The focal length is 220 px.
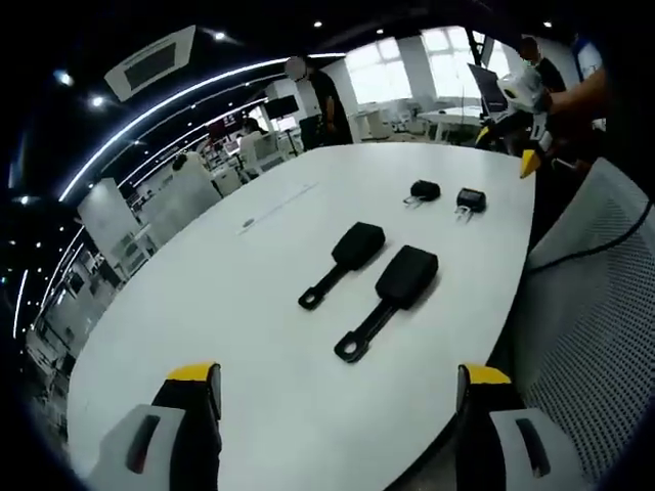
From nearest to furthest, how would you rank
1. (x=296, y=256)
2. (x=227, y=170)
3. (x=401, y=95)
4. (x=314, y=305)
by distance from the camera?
(x=314, y=305), (x=296, y=256), (x=227, y=170), (x=401, y=95)

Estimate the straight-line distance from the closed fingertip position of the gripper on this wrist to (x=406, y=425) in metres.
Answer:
0.097

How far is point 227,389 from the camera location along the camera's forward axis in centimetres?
20.6

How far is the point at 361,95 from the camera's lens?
328.1cm

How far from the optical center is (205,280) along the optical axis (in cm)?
39.7

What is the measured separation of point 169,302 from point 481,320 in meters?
0.579

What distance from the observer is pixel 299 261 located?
13.47 inches

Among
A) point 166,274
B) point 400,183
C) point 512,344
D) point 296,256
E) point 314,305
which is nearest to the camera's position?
point 512,344

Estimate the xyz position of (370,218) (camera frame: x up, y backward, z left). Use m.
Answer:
(0.076, -0.371, -0.059)

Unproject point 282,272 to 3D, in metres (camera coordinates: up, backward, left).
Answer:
(-0.017, -0.335, 0.086)

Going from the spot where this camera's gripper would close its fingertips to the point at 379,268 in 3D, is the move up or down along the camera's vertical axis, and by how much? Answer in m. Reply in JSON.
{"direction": "up", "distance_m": 0.050}

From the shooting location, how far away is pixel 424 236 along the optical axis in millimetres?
297

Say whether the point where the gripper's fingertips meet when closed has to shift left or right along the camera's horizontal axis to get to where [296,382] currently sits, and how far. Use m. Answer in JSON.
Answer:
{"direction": "left", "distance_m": 0.046}

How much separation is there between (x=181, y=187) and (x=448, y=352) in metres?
1.283

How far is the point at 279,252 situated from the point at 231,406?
268mm

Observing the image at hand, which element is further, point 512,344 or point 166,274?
point 166,274

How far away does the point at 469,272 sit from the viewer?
0.746 ft

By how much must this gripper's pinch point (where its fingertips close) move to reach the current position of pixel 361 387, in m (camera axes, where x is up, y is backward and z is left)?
(-0.057, -0.061, -0.019)

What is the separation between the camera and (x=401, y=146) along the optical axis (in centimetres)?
65.1

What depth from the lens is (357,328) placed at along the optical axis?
0.218 metres

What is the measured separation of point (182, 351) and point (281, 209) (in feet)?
1.297

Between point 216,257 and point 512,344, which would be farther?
point 216,257

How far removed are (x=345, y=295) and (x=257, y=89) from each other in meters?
6.365

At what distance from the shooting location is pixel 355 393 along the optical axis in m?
0.173

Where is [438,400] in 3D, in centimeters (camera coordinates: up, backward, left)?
(-11.8, -14.4, -8.7)

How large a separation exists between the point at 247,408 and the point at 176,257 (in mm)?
605

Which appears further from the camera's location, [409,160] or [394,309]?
[409,160]
